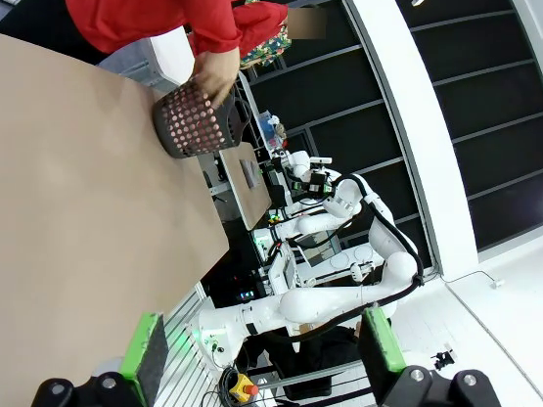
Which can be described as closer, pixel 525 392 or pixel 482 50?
pixel 525 392

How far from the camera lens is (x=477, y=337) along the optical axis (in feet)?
9.317

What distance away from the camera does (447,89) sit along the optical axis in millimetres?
3933

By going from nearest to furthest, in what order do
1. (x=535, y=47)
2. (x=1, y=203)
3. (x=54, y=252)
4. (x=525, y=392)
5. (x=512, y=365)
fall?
(x=1, y=203) < (x=54, y=252) < (x=525, y=392) < (x=512, y=365) < (x=535, y=47)

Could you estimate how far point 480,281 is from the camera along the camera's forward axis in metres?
3.723

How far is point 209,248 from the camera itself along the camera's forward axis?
3.519ft

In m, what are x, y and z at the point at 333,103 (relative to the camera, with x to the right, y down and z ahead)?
(0.793, -1.294, 4.407)

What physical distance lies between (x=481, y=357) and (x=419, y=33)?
374.1cm

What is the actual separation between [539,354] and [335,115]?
11.682 ft

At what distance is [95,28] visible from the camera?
680 millimetres

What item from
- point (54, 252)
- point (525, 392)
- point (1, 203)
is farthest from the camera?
point (525, 392)

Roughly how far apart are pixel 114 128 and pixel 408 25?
169.84 inches

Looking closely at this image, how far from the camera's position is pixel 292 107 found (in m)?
4.519

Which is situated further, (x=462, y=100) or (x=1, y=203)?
(x=462, y=100)

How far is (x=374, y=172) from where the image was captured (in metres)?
4.469

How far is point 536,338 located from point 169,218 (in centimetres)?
314.1

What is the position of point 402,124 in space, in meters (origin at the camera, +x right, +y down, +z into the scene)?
(1.611, -0.979, 4.104)

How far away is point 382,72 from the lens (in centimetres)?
409.2

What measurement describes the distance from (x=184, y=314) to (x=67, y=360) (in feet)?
2.227

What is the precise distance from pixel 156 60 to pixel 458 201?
406.5cm

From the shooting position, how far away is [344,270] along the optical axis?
321.8cm

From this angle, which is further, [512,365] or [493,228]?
[493,228]

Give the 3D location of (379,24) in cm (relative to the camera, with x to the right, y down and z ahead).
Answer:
(135.0, -225.1, 394.0)
